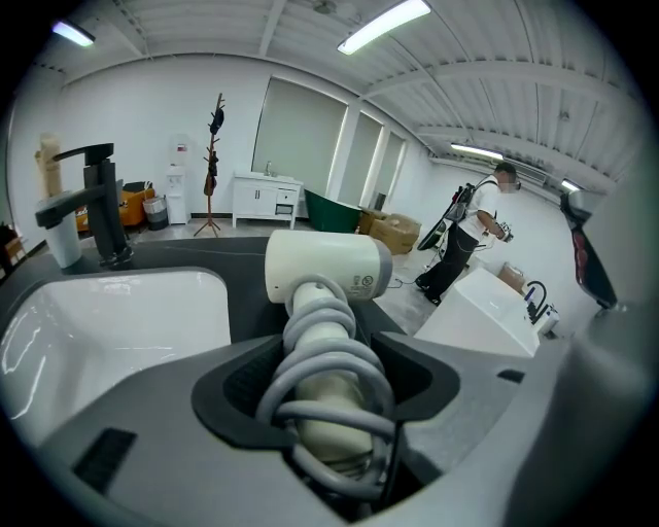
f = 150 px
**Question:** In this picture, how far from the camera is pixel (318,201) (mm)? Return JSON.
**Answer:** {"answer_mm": 2547}

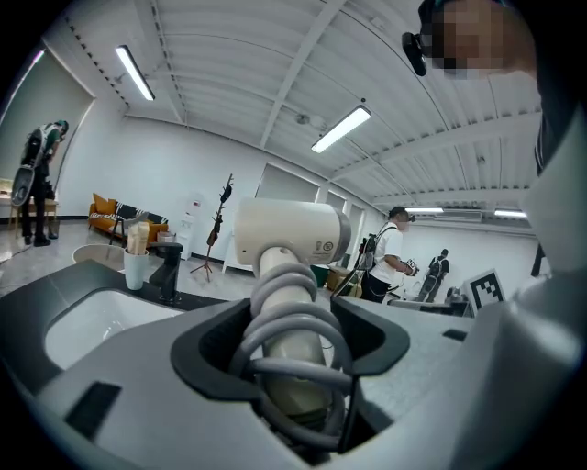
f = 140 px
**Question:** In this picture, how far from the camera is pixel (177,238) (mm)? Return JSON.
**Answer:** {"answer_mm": 2162}

